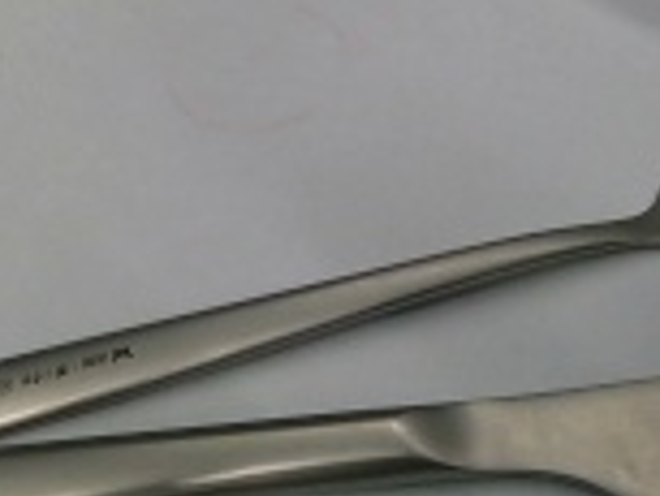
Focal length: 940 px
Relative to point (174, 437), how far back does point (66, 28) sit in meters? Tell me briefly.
0.063 meters, approximately.
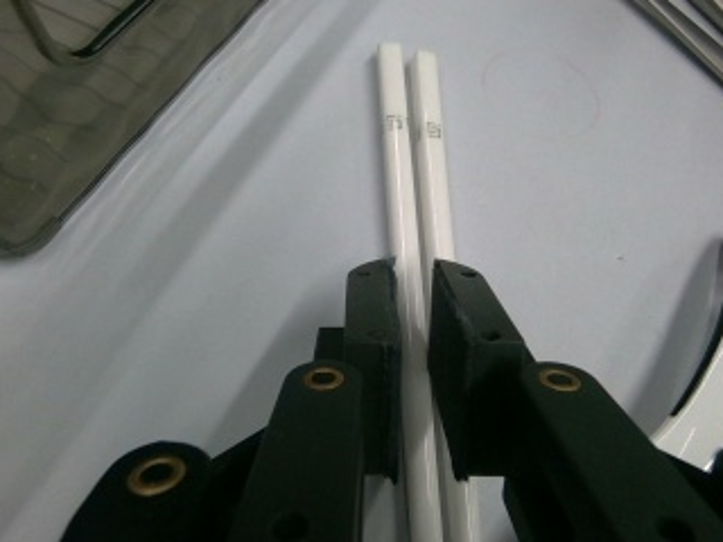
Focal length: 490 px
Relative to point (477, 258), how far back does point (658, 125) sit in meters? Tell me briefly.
0.027 meters, approximately.
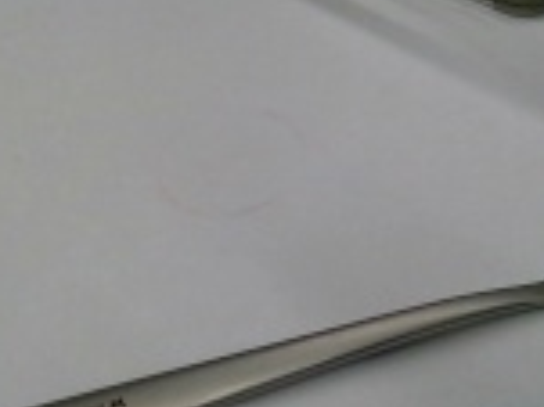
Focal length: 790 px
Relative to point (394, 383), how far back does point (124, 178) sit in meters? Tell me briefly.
0.050 meters, approximately.
